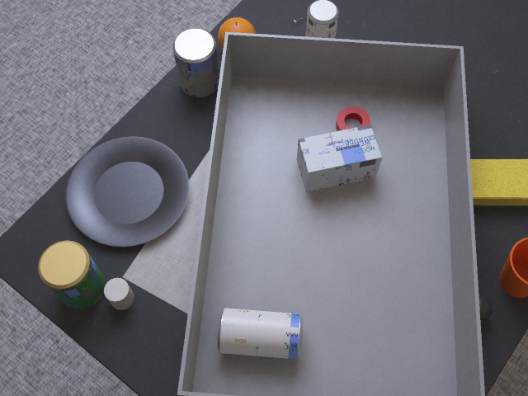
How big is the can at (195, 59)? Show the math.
Real size ≈ 12.2 cm
Edge pixels: (191, 28), (201, 96)
Apparent size = √((201 - 191)² + (96 - 28)²) = 69 px
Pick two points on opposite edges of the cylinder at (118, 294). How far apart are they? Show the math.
Real size ≈ 3.5 cm
Edge pixels: (109, 300), (129, 287)
Apparent size = √((129 - 109)² + (300 - 287)²) = 24 px
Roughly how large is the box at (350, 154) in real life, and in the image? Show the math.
Real size ≈ 13.4 cm
Edge pixels: (299, 166), (379, 149)
Apparent size = √((379 - 299)² + (166 - 149)²) = 82 px
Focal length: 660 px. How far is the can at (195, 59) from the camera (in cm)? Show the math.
Distance from the camera = focal length · real size / apparent size = 660 · 12.2 / 69 = 116.7 cm
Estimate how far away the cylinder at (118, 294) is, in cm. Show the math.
Distance from the camera = focal length · real size / apparent size = 660 · 3.5 / 24 = 96.2 cm
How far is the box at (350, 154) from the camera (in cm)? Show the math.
Distance from the camera = focal length · real size / apparent size = 660 · 13.4 / 82 = 107.9 cm
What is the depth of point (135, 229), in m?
1.088
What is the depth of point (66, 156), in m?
2.121
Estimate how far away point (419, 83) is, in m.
1.204
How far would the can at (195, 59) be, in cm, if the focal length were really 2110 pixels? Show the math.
Distance from the camera = focal length · real size / apparent size = 2110 · 12.2 / 69 = 373.1 cm
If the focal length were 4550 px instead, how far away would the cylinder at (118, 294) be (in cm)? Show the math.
Distance from the camera = focal length · real size / apparent size = 4550 · 3.5 / 24 = 663.5 cm
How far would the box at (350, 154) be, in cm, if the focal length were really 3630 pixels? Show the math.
Distance from the camera = focal length · real size / apparent size = 3630 · 13.4 / 82 = 593.2 cm
